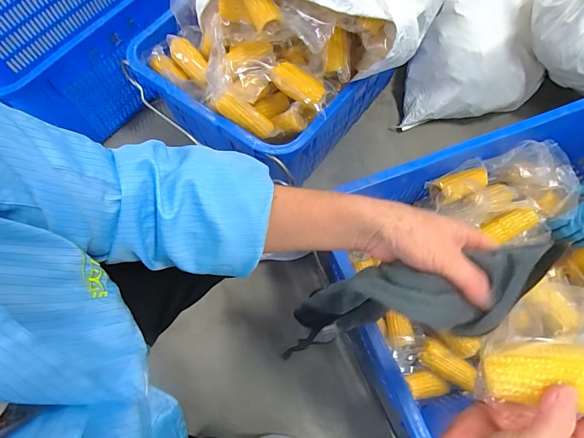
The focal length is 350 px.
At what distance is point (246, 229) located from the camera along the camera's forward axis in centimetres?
31.5

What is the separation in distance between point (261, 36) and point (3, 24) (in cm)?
69.2

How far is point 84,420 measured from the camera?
0.195m

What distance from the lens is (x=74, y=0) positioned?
0.929 m

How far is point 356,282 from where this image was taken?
1.075 feet

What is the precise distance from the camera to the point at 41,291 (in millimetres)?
213

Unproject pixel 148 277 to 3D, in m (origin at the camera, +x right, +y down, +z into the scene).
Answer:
(-0.180, 0.073, 0.441)

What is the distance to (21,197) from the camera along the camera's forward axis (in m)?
0.202

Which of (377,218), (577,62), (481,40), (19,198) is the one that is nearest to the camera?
(19,198)

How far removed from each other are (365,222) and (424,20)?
47.0cm

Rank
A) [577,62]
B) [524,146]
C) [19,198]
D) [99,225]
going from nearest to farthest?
[19,198], [99,225], [524,146], [577,62]

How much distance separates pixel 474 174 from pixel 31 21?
42.94 inches

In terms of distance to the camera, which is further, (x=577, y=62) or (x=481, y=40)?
(x=481, y=40)

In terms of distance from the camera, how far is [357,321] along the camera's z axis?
41.0 cm

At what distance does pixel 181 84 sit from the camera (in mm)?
656

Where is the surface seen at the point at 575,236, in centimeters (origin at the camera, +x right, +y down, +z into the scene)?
(52.8, 3.2, 65.1)

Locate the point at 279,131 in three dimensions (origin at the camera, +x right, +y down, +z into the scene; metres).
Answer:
(-0.023, -0.161, 0.642)

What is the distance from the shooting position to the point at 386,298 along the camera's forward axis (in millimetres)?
303

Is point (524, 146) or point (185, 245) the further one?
point (524, 146)

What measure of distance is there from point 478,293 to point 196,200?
10.03 inches

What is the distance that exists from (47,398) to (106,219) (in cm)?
13.0

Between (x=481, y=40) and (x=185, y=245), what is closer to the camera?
(x=185, y=245)

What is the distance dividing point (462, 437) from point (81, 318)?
0.310 metres
